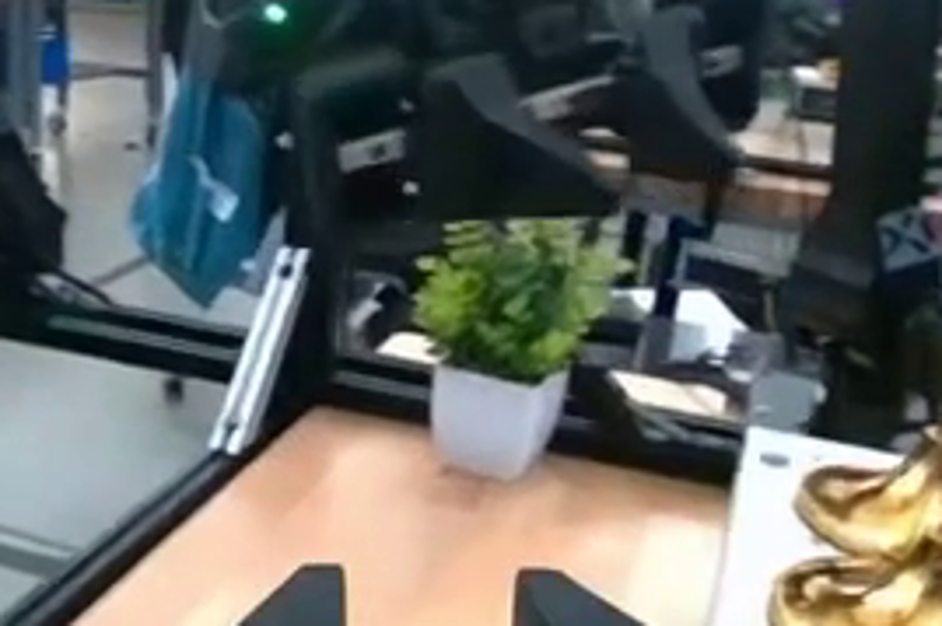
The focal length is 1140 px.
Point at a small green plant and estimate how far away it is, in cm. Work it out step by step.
Pixel: (516, 292)
Edge pixels: (418, 302), (604, 302)
Apparent size = 604 − 418 = 186 px
Actual size ≈ 10.8 cm
Distance = focal length × actual size ÷ apparent size = 1140 × 10.8 ÷ 186 = 66.2 cm
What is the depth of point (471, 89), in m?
0.392
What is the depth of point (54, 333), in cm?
86.4
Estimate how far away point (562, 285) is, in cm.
65.5
